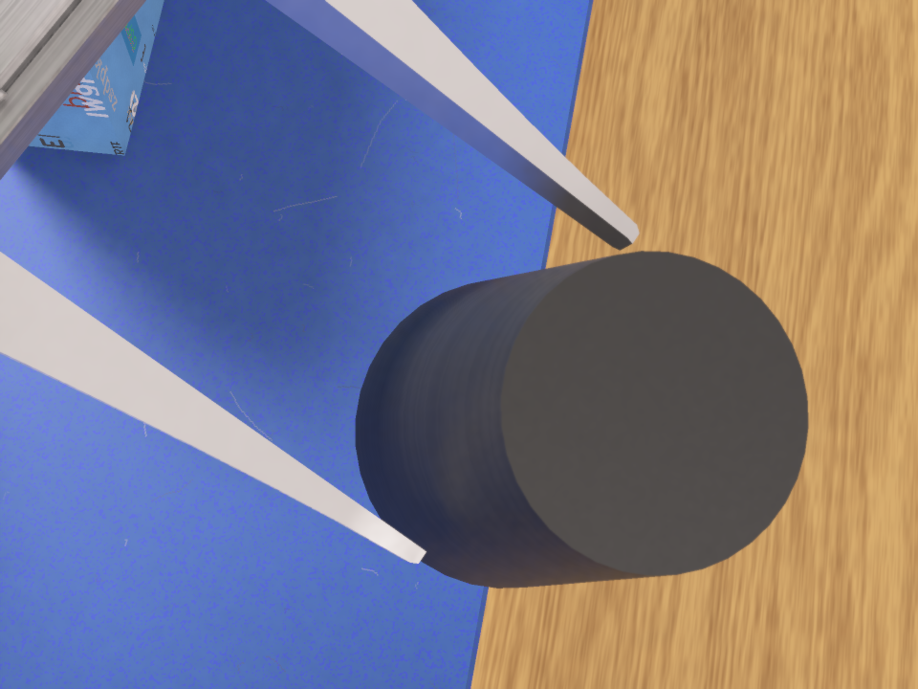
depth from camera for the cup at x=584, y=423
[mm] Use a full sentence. Measured from the camera, the cup at x=584, y=423 is 213 mm away.
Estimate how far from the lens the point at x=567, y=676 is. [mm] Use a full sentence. The point at x=567, y=676 appears at a camera distance of 1389 mm.
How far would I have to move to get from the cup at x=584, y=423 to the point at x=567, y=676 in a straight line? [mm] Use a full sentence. The distance of the cup at x=584, y=423 from the point at x=567, y=676 is about 1236 mm.
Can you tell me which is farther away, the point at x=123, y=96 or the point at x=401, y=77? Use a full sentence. Of the point at x=123, y=96 and the point at x=401, y=77, the more remote from the camera is the point at x=123, y=96.
